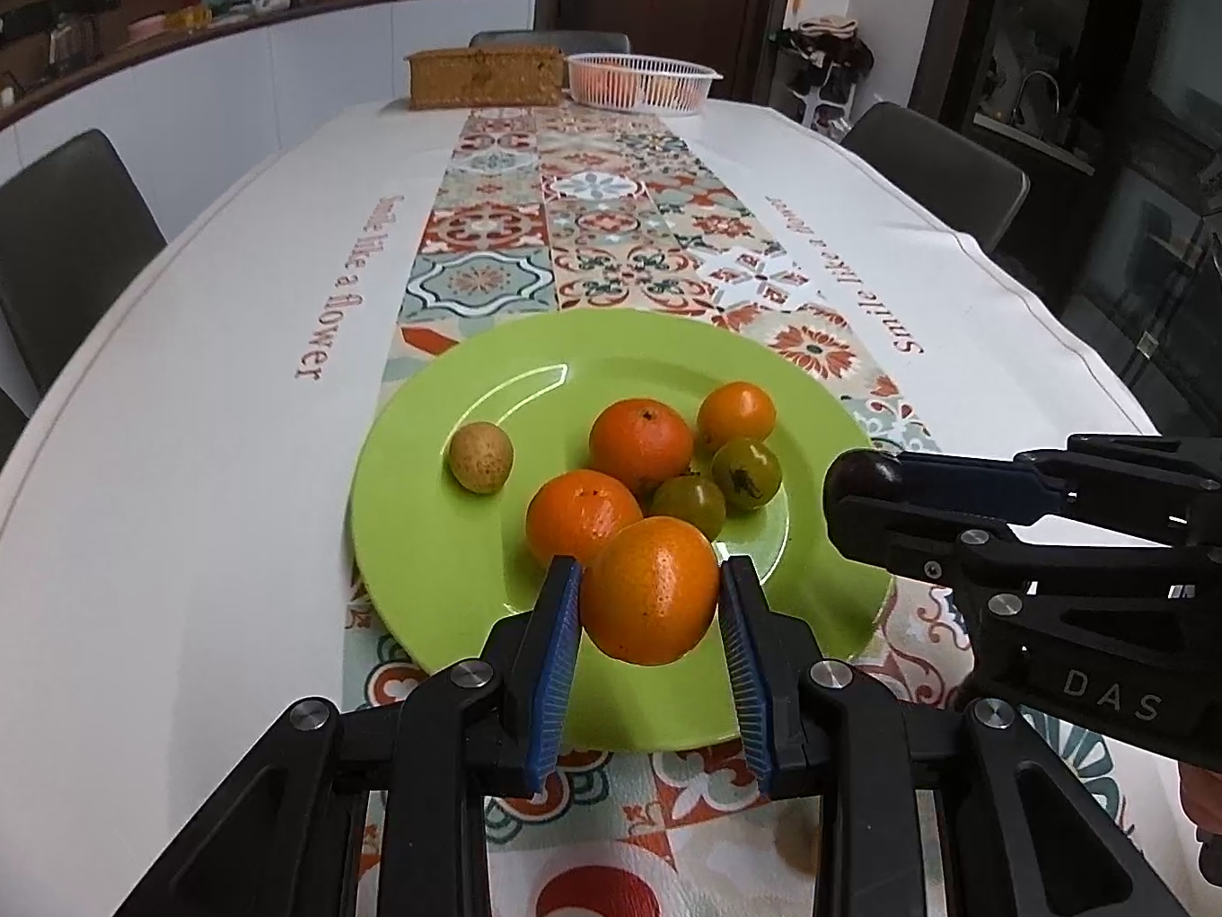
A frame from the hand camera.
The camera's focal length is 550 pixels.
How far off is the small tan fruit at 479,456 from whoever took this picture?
20.3 cm

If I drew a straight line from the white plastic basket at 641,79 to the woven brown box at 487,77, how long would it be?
24.8 cm

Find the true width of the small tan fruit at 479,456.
2.7 cm

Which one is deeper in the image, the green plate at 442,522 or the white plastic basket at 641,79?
the white plastic basket

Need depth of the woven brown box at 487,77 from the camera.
72.6 cm

